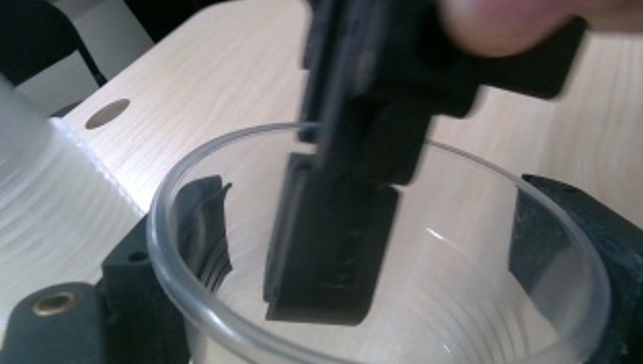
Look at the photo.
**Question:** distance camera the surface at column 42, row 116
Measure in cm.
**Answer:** 17.1

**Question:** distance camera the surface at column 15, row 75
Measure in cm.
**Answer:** 94.2

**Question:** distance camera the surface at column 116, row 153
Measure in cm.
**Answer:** 37.1

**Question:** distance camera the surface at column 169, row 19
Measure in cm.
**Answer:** 141.6

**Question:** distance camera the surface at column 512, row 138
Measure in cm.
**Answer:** 21.8

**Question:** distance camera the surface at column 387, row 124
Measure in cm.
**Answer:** 8.2

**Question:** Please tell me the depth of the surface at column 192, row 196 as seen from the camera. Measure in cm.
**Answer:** 9.1

